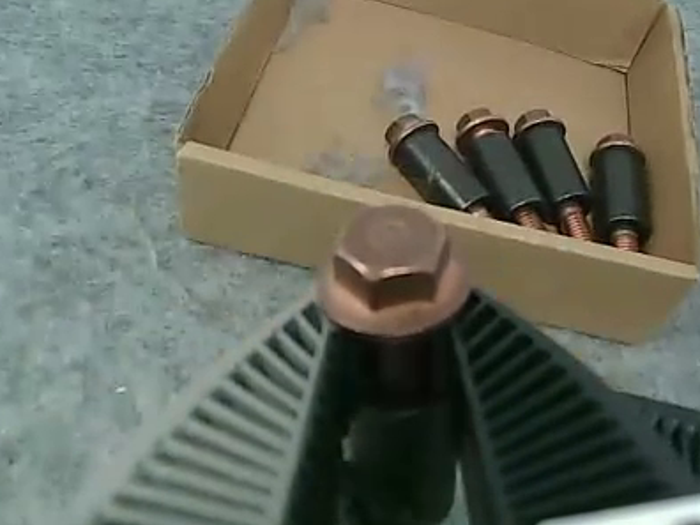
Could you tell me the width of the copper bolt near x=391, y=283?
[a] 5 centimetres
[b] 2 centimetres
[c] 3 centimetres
[b] 2 centimetres
